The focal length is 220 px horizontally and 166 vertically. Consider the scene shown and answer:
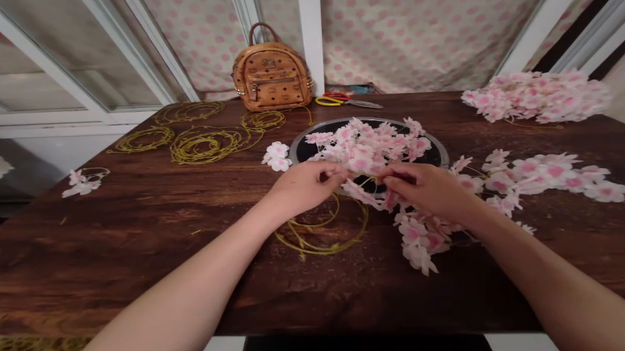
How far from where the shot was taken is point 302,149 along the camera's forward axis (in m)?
0.464

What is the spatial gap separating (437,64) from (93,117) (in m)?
1.242

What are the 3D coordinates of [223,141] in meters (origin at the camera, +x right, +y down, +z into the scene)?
(-0.207, -0.108, 0.504)

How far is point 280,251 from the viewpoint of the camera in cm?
30.9

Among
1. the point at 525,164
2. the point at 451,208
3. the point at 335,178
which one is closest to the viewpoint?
the point at 451,208

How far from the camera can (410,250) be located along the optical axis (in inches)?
10.32

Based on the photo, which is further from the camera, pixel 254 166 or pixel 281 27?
pixel 281 27

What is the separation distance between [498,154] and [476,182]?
117 millimetres

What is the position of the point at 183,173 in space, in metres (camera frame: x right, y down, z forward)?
(-0.248, -0.007, 0.432)

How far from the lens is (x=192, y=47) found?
0.598 meters

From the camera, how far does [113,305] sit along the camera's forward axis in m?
0.285

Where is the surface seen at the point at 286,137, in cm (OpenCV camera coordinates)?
(-6.1, -11.9, 50.1)

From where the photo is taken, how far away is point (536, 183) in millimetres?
309

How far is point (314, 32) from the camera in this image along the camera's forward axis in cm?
49.8

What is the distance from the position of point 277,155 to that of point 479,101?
1.623ft

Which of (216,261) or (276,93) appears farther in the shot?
(276,93)

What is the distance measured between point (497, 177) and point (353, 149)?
22.8 cm

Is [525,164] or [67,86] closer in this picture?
[525,164]

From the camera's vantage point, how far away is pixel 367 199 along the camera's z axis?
295 millimetres

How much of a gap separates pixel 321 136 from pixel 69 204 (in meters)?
0.464

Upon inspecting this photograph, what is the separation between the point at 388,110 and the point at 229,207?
49.8cm

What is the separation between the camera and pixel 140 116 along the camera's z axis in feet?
2.579

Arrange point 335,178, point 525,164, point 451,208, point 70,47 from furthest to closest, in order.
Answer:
point 70,47 → point 525,164 → point 335,178 → point 451,208
